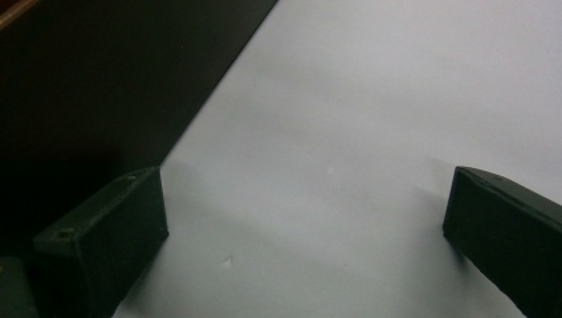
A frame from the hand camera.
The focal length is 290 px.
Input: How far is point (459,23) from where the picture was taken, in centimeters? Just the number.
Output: 17
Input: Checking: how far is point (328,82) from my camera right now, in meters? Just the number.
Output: 0.15
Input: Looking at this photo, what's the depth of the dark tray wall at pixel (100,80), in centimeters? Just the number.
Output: 9
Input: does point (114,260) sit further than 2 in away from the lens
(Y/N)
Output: Y.
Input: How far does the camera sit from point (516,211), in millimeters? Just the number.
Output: 71
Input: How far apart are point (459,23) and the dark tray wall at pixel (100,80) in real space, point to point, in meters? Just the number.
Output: 0.18
